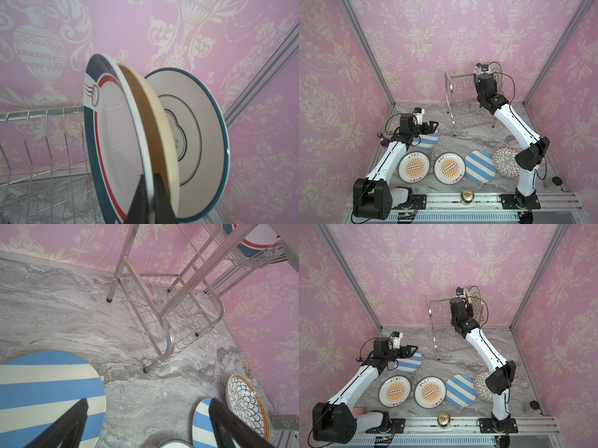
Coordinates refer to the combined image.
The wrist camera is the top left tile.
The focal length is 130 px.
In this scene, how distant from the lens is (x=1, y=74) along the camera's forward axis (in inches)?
9.60

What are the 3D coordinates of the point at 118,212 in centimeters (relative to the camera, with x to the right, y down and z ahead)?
(-3.9, 12.0, 16.3)

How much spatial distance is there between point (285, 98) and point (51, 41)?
619mm

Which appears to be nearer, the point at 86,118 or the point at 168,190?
the point at 168,190

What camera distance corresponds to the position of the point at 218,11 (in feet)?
0.89

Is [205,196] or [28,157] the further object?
[28,157]

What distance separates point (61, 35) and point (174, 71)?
0.22m

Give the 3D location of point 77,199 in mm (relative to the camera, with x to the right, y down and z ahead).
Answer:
(-230, 262, 410)

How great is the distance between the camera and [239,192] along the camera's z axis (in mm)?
495

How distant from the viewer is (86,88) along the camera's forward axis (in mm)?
192

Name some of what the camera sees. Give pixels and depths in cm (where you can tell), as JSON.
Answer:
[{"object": "banded plate", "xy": [117, 135]}, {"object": "teal-rimmed plate", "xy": [201, 126], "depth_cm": 15.2}, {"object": "cream plate", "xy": [159, 131]}]

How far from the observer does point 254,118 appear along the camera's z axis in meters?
0.45

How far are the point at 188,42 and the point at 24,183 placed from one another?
61.9cm

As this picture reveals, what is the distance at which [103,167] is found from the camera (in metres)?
0.20

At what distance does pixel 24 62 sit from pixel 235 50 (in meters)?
0.49

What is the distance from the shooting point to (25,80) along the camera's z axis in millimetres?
261

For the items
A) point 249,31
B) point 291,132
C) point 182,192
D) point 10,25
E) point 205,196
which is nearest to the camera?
point 205,196

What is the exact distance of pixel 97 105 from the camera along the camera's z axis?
0.18 meters
